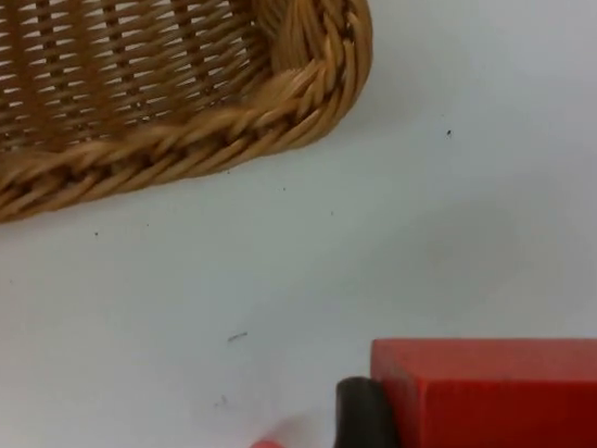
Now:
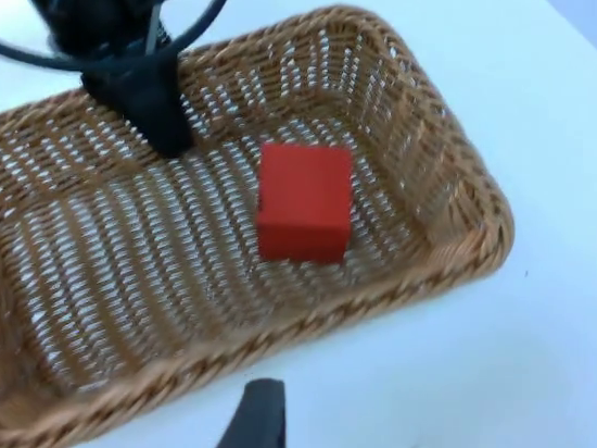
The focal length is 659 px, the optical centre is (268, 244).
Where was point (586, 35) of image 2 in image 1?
out of view
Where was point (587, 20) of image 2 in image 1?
out of view
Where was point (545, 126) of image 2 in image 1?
out of view
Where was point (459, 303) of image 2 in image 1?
[345, 162]
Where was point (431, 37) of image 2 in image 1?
out of view
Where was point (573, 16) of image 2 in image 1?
out of view
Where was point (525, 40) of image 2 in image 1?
out of view
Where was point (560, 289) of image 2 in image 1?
[481, 162]
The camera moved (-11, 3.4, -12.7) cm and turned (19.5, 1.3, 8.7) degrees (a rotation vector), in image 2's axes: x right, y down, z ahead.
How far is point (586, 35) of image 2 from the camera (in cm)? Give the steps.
Match in image 1: out of view, so can't triangulate
Depth by eye ~ 66.5 cm
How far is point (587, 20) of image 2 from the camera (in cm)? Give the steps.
Match in image 1: out of view, so can't triangulate
Depth by eye ~ 65.9 cm
